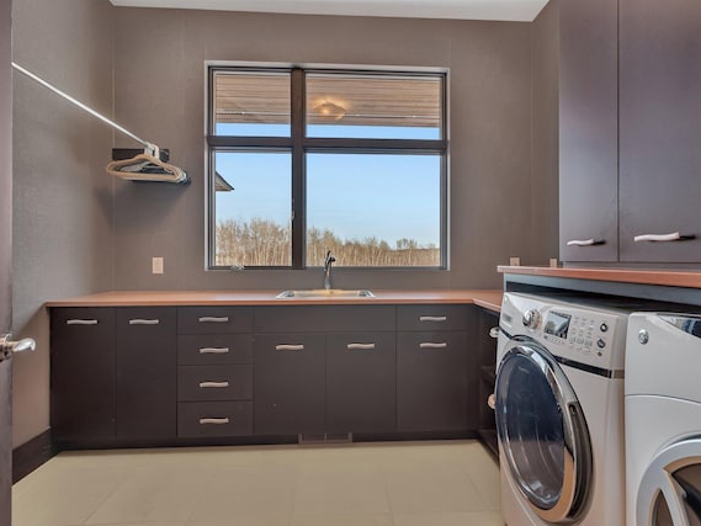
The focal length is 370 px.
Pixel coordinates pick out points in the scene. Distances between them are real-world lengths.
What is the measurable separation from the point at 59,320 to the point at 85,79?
154 cm

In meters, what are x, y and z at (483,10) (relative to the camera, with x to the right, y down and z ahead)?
(0.97, -1.83, 2.65)

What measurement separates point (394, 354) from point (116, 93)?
8.70ft

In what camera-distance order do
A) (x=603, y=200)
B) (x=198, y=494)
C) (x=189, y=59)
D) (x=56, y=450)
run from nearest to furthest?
(x=603, y=200) < (x=198, y=494) < (x=56, y=450) < (x=189, y=59)

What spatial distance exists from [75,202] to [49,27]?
970 mm

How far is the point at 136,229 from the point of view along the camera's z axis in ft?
8.71

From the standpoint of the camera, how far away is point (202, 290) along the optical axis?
106 inches

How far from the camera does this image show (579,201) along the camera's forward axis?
1.47 metres

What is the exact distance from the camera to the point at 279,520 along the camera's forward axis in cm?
158

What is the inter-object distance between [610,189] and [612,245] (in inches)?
7.9

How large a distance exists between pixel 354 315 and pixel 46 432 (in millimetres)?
1828

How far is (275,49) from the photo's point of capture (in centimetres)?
271

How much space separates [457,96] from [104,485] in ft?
10.7

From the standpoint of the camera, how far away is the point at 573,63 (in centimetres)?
150

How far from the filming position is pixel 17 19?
1.85 metres

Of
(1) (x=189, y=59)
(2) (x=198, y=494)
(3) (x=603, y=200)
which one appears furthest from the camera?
(1) (x=189, y=59)

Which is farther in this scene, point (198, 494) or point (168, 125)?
point (168, 125)

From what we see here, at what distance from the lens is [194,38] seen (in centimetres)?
266

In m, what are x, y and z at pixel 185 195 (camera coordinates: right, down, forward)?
(-1.20, -0.49, 2.68)

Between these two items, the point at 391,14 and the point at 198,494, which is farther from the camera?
the point at 391,14

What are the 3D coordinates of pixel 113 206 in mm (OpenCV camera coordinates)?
(-1689, -404, 2634)

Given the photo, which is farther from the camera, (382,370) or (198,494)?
(382,370)

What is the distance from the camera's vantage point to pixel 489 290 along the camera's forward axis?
2743 mm
